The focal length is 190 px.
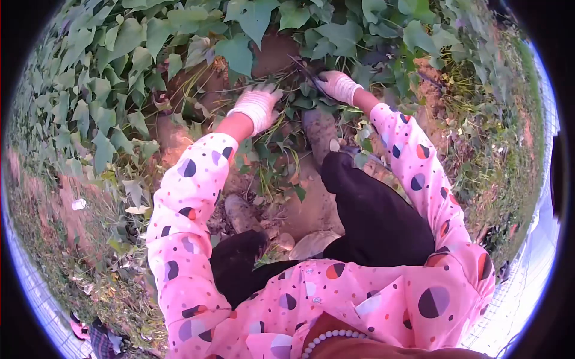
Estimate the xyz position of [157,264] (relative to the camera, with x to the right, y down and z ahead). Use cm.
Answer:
(-16.5, 11.3, 17.9)

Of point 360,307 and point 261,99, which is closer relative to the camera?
point 360,307

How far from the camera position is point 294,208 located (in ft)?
2.359

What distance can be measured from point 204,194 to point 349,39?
0.476 metres

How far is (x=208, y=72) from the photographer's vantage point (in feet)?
1.542

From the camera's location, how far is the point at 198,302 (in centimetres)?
16.1

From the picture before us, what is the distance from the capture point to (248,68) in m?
0.313

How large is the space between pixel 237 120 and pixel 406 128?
0.319 m

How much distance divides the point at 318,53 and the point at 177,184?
39.6 cm

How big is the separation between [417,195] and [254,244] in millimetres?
452

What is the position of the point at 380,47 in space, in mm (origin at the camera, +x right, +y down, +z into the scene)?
(262, -355, 354)

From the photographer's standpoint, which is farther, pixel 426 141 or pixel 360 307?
pixel 426 141

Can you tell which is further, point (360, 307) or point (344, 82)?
point (344, 82)

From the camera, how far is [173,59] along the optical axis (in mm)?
314

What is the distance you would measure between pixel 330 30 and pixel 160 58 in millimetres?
450

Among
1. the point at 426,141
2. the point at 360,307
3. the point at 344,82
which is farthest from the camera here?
the point at 344,82

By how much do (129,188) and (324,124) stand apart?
60.6 cm

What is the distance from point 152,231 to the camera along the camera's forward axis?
0.672 ft

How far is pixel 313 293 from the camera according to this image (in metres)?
0.214

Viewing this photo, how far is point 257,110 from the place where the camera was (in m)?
0.336

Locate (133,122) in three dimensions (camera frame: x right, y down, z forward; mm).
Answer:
(-413, -153, 364)

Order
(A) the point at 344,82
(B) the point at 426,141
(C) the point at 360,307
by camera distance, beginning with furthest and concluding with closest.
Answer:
(A) the point at 344,82 → (B) the point at 426,141 → (C) the point at 360,307

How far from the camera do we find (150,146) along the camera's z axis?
412 millimetres
